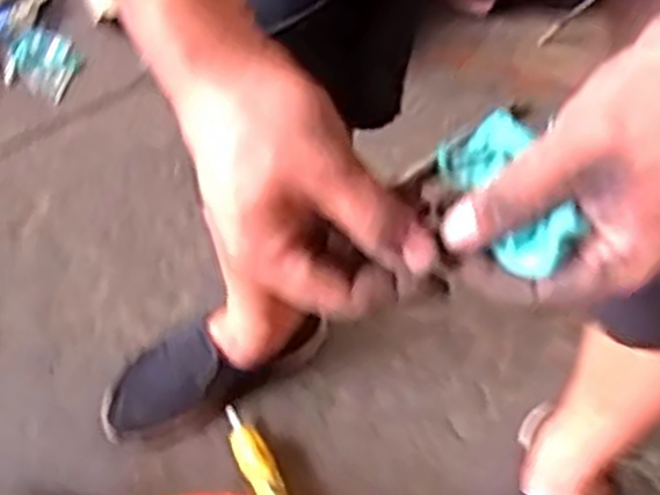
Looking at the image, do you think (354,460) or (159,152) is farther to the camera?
(159,152)

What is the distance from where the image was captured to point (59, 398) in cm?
97.6

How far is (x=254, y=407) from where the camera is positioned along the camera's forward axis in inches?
39.11

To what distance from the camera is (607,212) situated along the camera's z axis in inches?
15.27

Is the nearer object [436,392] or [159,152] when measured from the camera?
[436,392]

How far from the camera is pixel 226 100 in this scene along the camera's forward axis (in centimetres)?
38.9

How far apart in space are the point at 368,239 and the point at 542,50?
1147 mm

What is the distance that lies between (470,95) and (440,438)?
63.8cm

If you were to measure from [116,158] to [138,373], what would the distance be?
39.5 cm

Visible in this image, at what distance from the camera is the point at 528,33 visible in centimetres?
149.0

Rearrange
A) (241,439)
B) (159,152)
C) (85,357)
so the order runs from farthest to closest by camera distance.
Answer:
(159,152), (85,357), (241,439)

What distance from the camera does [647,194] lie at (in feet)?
1.222

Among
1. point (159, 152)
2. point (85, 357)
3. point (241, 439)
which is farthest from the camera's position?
point (159, 152)

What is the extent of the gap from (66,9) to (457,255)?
1.185 m

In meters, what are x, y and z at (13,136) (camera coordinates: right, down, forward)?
(-0.468, -0.167, 1.261)

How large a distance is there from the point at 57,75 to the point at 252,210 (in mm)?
1062

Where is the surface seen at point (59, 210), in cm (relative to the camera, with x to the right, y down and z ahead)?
(-37.4, -5.3, 118.2)

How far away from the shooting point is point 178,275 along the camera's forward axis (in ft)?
3.662

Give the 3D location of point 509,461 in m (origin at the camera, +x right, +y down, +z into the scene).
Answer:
(0.194, 0.238, 0.995)

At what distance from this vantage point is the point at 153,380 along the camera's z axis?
0.971 m

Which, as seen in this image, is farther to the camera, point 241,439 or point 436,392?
point 436,392

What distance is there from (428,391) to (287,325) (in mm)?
188

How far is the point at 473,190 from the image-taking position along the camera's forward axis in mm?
412
